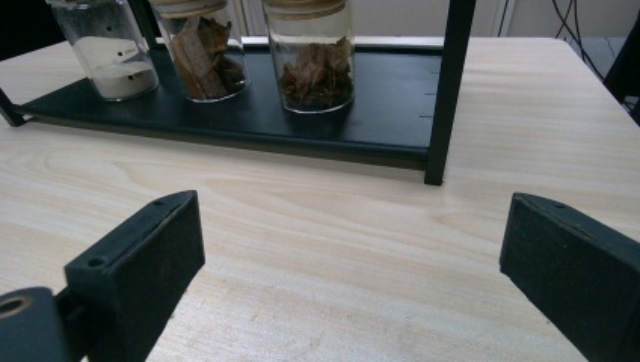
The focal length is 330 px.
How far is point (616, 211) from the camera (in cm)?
16.7
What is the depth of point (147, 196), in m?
0.211
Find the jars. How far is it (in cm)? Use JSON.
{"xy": [113, 46], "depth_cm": 28.7}
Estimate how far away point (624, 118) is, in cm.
23.7
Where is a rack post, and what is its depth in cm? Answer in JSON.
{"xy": [450, 91], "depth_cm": 15.9}
